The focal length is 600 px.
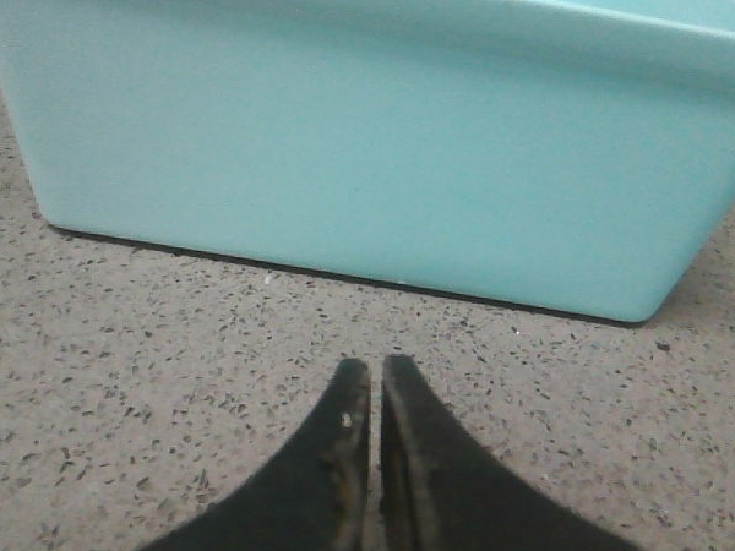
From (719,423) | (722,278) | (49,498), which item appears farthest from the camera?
(722,278)

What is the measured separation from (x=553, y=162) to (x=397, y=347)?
0.249 ft

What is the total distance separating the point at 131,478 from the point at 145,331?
0.167 feet

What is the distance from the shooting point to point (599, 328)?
0.22m

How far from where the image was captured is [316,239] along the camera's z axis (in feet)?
0.68

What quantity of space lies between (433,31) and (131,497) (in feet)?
0.45

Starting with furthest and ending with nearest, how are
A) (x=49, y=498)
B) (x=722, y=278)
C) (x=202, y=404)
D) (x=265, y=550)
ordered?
(x=722, y=278), (x=202, y=404), (x=49, y=498), (x=265, y=550)

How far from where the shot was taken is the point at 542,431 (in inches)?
7.10

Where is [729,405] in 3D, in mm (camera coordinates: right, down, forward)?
(119, 43, 201)

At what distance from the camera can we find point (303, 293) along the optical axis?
0.21m

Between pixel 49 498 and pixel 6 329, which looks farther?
pixel 6 329

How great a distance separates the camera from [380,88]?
168mm

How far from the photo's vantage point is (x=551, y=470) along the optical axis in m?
0.17

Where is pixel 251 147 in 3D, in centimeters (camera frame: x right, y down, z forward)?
(-3.6, -3.9, 18.5)

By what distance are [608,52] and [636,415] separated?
110 mm

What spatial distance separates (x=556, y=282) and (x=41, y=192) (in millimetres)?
179

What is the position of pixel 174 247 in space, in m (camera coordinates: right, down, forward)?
(-0.070, -0.010, 0.222)

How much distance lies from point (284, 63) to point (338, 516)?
0.443ft

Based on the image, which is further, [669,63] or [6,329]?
[6,329]

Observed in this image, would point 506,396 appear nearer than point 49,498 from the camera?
No

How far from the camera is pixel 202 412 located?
0.553ft

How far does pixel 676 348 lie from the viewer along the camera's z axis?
220 millimetres

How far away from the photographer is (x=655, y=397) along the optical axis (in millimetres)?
199
